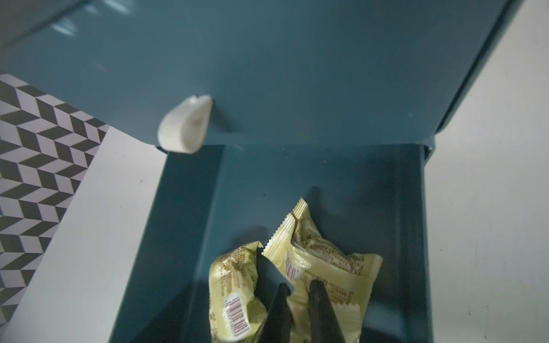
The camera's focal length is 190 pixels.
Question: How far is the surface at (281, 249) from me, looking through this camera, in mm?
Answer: Approximately 136 mm

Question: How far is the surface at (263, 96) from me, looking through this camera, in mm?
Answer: Approximately 63 mm

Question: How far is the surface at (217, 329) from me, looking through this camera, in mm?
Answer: Approximately 130 mm

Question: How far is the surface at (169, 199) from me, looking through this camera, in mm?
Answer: Approximately 159 mm

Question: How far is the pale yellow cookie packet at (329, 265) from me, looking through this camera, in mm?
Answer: Approximately 114 mm

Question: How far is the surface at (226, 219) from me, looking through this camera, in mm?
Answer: Approximately 189 mm

